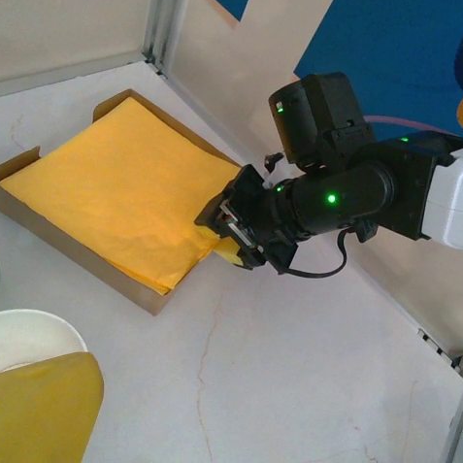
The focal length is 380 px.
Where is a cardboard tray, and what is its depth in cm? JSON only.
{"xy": [147, 298], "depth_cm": 38.6}
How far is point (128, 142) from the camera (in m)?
0.464
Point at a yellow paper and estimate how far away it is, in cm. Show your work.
Pixel: (127, 185)
Edge pixels: (67, 143), (216, 243)
Span in the image = sqrt((216 - 67)^2 + (243 - 143)^2) = 179 px
Physical span ≈ 20.1 cm
Depth = focal length * physical span / span in the image = 380 * 20.1 / 179 = 42.7 cm
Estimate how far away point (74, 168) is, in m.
0.414
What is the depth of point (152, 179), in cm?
45.6
